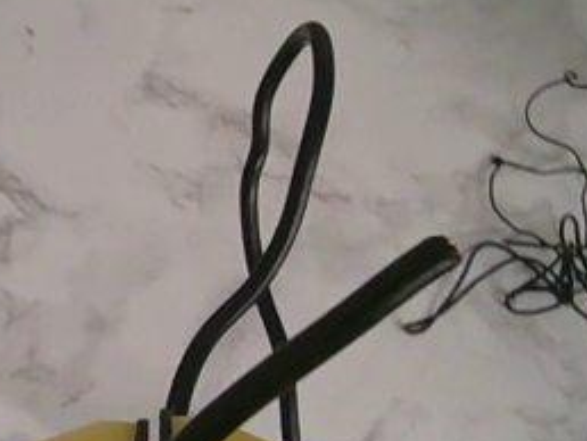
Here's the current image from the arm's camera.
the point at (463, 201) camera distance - 19.6 inches
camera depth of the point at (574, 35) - 22.9 inches
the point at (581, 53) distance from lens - 23.0 inches
